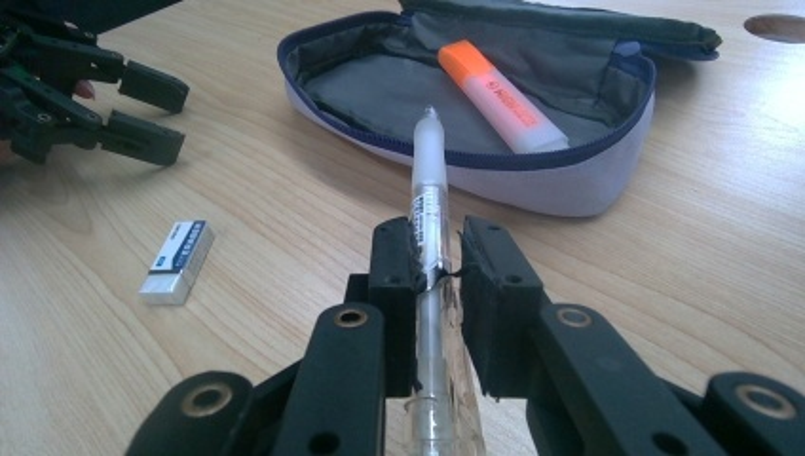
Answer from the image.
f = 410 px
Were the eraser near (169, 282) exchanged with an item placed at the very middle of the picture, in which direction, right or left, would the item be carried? left
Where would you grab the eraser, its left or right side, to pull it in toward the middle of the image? right
